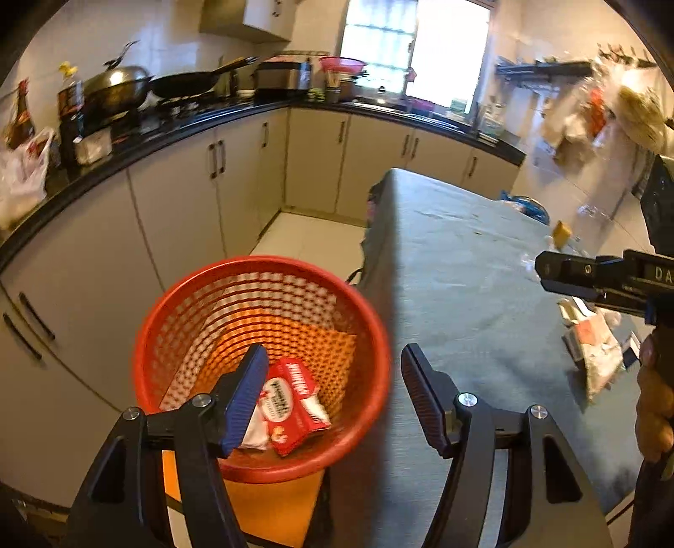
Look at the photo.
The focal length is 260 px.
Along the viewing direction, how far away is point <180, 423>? 0.065 metres
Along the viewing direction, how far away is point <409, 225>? 0.361 metres
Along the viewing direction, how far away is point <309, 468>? 0.125 metres
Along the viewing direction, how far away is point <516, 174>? 1.213 metres
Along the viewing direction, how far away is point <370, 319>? 0.218 metres
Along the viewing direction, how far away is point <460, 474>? 0.043 metres
